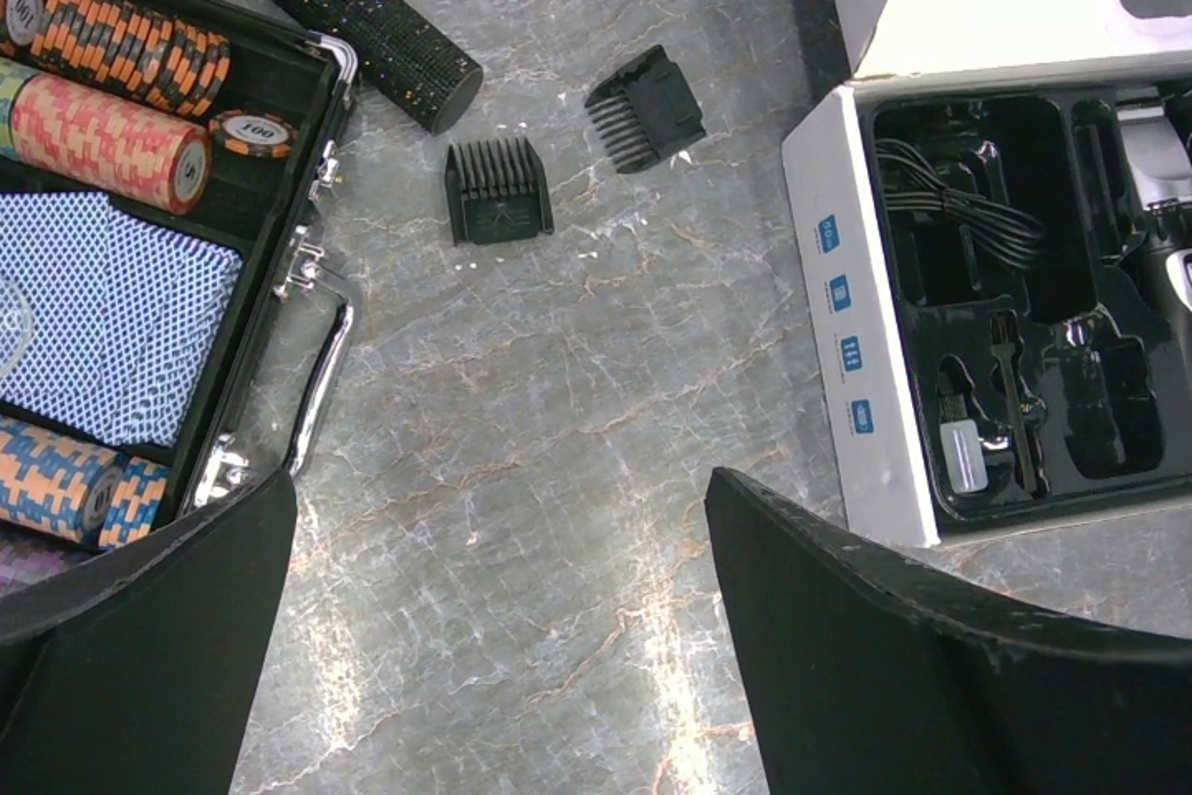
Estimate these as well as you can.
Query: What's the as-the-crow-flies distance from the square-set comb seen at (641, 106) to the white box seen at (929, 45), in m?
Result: 0.128 m.
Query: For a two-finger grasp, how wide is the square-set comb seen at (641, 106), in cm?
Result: 4.9 cm.
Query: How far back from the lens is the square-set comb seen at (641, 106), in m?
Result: 0.358 m.
